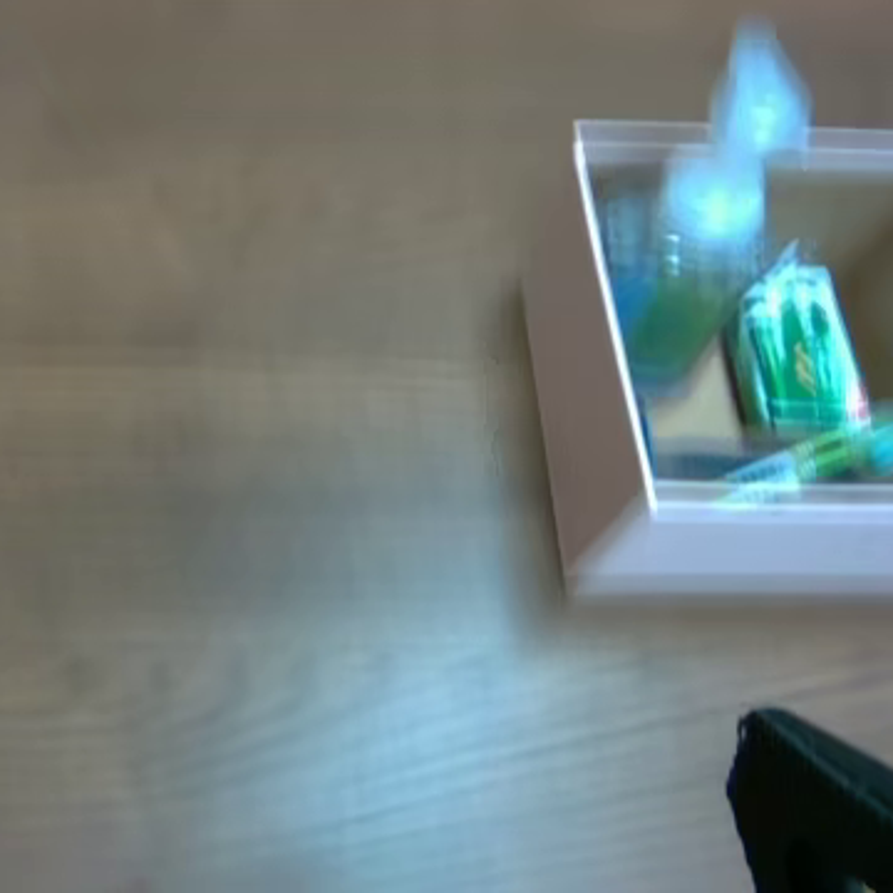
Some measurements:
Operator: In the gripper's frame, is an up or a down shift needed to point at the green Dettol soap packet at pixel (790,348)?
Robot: down
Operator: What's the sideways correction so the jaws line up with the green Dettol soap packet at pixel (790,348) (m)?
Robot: right 0.229
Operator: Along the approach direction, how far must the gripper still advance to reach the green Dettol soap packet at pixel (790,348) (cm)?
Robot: 32.1
